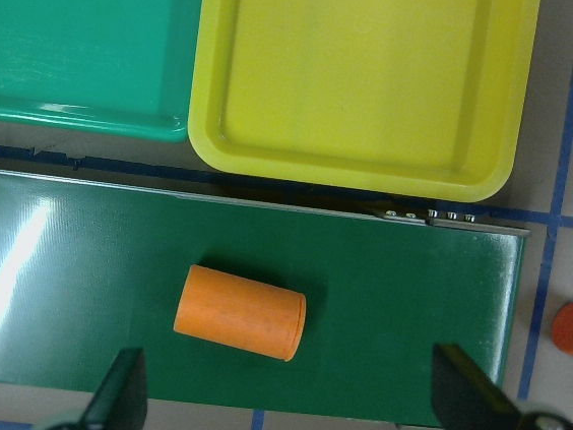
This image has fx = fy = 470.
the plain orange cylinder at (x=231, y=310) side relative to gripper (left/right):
Left.
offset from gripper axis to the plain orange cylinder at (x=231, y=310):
Left: 2.5 cm; down: 4.1 cm.
